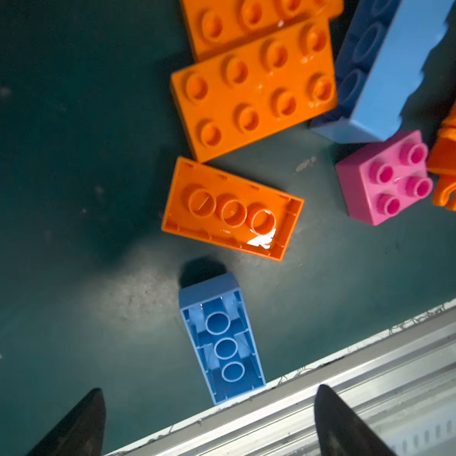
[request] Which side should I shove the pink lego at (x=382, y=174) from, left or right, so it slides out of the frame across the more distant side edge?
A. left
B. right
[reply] B
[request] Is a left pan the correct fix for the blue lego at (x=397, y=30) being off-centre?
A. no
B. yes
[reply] A
